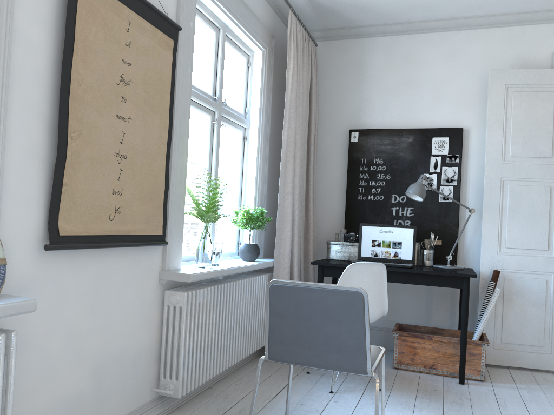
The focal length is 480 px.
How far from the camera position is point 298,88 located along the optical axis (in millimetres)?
3784

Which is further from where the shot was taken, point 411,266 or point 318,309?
point 411,266

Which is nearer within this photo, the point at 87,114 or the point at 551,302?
the point at 87,114

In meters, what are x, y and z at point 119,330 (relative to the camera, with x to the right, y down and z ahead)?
(-0.72, 0.52, 2.19)

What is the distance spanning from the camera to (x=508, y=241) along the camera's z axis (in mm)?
3745

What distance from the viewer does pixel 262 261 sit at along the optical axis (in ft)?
11.5

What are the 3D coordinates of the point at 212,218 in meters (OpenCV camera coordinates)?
(-0.37, 0.01, 2.77)

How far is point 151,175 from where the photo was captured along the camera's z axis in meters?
2.31

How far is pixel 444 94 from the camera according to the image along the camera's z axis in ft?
13.4

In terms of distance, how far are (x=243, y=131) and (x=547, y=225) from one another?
2.45 meters

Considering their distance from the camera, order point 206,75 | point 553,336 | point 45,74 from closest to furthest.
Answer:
point 45,74 → point 206,75 → point 553,336

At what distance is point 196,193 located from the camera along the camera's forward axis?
306 cm

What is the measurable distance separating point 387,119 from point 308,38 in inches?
38.6

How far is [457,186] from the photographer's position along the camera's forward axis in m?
3.97

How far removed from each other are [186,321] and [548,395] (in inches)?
95.4

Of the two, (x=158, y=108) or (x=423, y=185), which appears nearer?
(x=158, y=108)

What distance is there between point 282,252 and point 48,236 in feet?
6.91

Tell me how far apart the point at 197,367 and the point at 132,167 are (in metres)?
1.16

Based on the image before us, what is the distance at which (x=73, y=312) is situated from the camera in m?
1.91

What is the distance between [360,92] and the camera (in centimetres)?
432

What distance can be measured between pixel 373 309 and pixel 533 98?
2177 millimetres

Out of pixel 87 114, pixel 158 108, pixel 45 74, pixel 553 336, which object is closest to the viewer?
pixel 45 74

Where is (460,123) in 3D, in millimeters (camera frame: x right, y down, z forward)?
(1544, -781, 4031)
